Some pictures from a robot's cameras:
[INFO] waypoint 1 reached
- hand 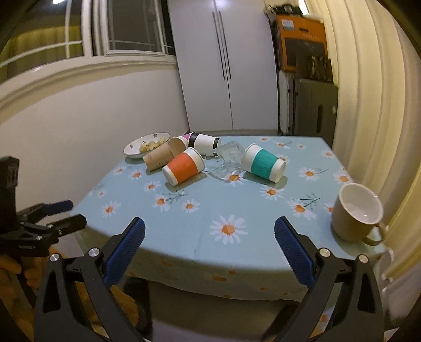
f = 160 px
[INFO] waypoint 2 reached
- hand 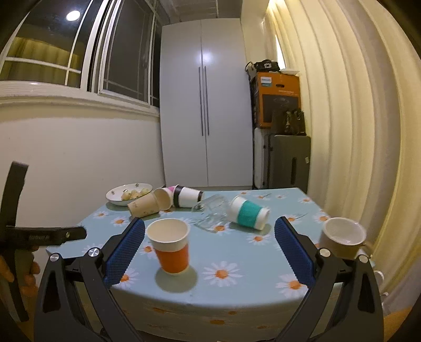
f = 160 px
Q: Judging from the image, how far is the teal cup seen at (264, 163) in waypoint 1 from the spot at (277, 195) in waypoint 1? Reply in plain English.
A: Just about 75 millimetres.
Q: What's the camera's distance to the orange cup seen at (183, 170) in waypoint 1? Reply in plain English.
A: Looks like 388 millimetres.
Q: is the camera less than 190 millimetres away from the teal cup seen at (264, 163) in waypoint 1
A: No
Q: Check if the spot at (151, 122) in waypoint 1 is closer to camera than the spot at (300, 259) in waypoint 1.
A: No
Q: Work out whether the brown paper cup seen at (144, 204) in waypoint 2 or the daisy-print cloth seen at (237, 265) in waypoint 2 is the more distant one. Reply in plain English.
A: The brown paper cup, it's more distant.
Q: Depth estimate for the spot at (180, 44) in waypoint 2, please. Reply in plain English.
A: Around 1438 millimetres.
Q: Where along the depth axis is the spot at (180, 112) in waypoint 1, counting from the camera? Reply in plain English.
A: It's about 1663 millimetres away.
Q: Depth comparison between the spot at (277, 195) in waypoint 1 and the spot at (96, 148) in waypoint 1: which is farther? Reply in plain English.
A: The spot at (96, 148) in waypoint 1, it's more distant.
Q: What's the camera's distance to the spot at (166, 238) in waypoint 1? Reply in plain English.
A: It's roughly 274 millimetres from the lens.
